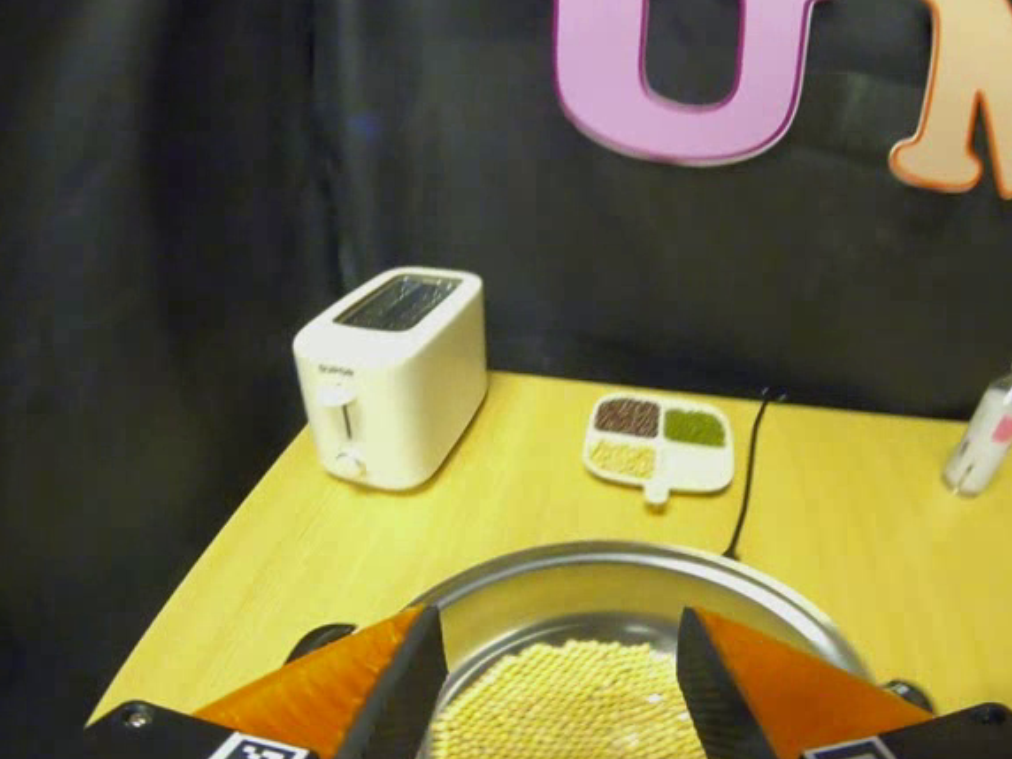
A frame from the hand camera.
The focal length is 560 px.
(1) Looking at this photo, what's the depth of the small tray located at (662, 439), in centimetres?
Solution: Around 58 centimetres.
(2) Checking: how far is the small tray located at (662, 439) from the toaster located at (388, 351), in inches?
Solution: It comes to 12 inches.
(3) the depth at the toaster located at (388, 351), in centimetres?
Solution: That's 44 centimetres.
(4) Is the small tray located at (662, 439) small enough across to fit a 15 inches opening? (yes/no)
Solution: Yes.
